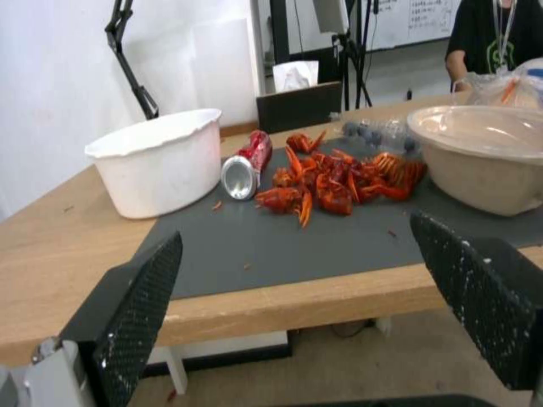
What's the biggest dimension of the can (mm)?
I'd say 129 millimetres.
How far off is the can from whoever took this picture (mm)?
414 millimetres or so.
